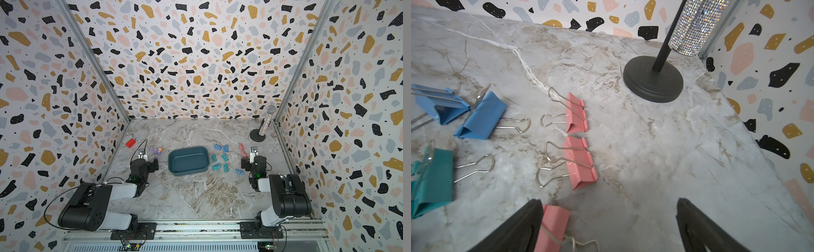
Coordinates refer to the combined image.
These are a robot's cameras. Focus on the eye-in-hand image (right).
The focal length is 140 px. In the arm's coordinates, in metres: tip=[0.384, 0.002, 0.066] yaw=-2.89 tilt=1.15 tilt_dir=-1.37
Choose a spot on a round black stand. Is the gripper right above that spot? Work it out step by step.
Round black stand: at (653, 78)
Going straight down, the gripper lands at: (604, 218)
Gap right in the image ≈ 0.074 m
Gap up in the image ≈ 0.191 m
Image right, in the arm's axes = (cos(yaw), sin(yaw)) = (cos(-2.89), sin(-2.89)) = (-0.969, -0.249)
Image up, in the arm's axes = (-sin(yaw), cos(yaw)) = (0.249, -0.969)
Move = gap right · image right + gap up · image up = 0.074 · (-0.969, -0.249) + 0.191 · (0.249, -0.969) = (-0.024, -0.204) m
New position = tip + move = (0.384, 0.002) + (-0.024, -0.204) = (0.360, -0.202) m
Length of the move = √((-0.024)² + (-0.204)²) = 0.205 m
Lined up (within 0.02 m)? 0.205 ≥ 0.02, so no
